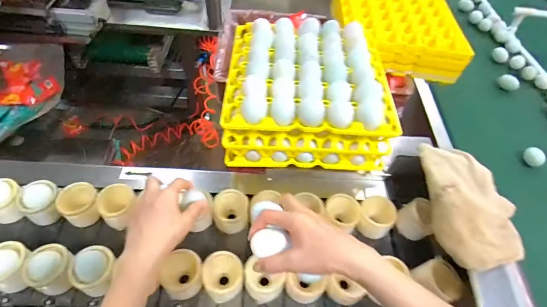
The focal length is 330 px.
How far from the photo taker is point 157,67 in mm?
1654

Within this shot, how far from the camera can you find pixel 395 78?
0.826 m

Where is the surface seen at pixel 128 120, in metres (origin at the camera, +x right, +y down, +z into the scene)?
(-0.817, -0.187, 1.856)

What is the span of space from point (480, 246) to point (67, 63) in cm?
188.4

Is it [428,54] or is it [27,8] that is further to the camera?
[27,8]

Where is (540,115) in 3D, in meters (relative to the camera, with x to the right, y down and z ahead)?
(0.885, -0.127, 1.094)

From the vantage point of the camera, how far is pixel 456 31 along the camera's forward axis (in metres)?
0.831

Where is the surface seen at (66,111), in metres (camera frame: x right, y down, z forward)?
(-1.311, -0.263, 2.081)

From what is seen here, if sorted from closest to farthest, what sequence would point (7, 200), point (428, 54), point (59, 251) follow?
1. point (59, 251)
2. point (7, 200)
3. point (428, 54)

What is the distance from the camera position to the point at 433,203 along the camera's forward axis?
0.546m

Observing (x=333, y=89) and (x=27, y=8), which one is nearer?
(x=333, y=89)

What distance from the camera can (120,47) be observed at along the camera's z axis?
5.618 ft

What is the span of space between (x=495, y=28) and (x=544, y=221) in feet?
2.871

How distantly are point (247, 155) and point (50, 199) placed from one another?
333mm

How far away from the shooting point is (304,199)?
0.560 meters

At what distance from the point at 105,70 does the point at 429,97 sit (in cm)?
156.5

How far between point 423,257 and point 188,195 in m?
0.455

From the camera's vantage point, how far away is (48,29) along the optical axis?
1.379 m

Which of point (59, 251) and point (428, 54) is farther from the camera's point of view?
point (428, 54)

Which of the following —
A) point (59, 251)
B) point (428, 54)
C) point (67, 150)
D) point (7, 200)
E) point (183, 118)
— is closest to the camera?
point (59, 251)

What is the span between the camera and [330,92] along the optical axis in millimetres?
565

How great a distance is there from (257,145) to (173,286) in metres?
0.261

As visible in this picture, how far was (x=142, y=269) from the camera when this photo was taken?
377 millimetres
